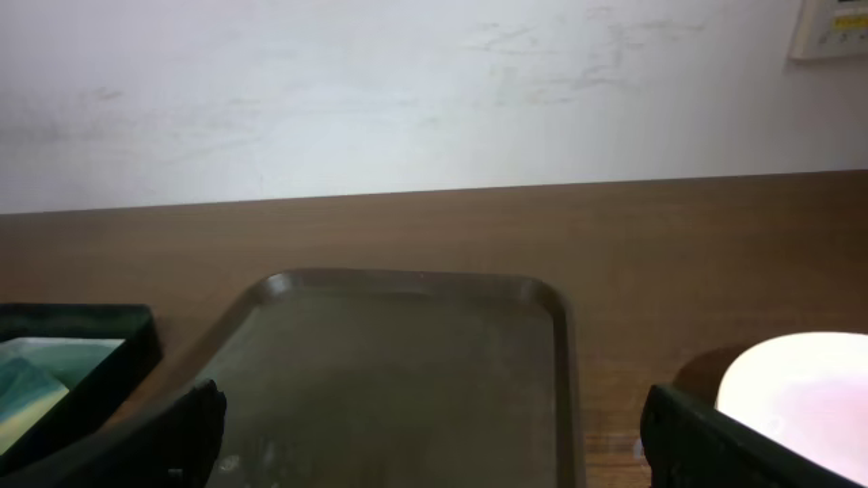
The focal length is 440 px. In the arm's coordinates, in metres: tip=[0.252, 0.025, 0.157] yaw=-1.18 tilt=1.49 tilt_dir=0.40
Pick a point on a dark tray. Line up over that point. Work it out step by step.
Dark tray: pixel (393, 373)
Spot straight below the gripper: below the picture
Gap right in the picture ≈ -0.047 m
Gap up in the picture ≈ 0.176 m
Picture right, in the arm's axes = (cos(yaw), sin(yaw)) = (cos(-1.18), sin(-1.18)) = (0.381, -0.925)
Picture up, in the arm's axes = (-sin(yaw), cos(yaw)) = (0.925, 0.381)
Move = gap right × picture right + gap up × picture up = -0.047 × (0.381, -0.925) + 0.176 × (0.925, 0.381) = (0.145, 0.111) m
Goal = tip + move = (0.252, 0.025) + (0.145, 0.111) = (0.397, 0.136) m
Length of the move = √(0.145² + 0.111²) = 0.183 m
Lined up to begin with (within 0.02 m)? 0.183 ≥ 0.02, so no
